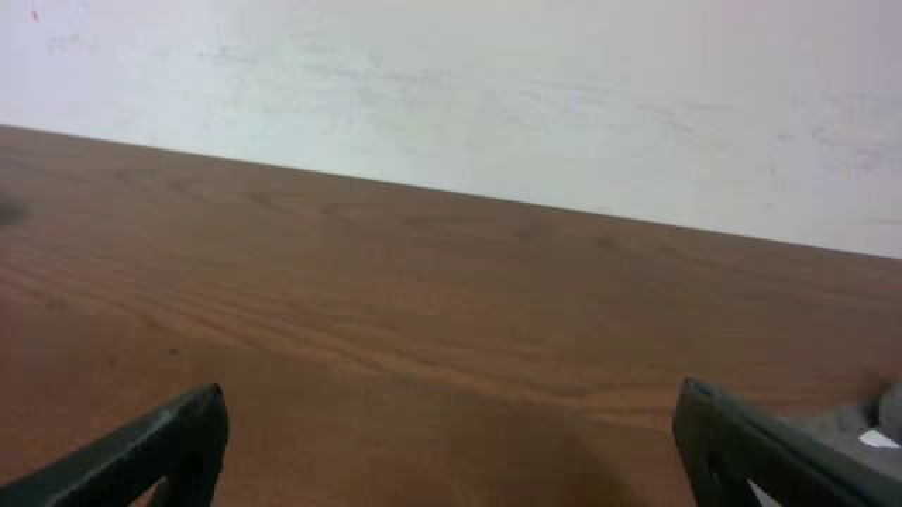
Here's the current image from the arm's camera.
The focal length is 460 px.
Laterally, the grey shorts at (843, 431) lies away from the gripper tips by 275 millimetres to the right.
In the gripper's forward direction, the gap from the tips to the grey shorts at (843, 431) measures 165 millimetres.
The up/down move of the end effector in its own frame that lines it up with the grey shorts at (843, 431) is 174 millimetres down.
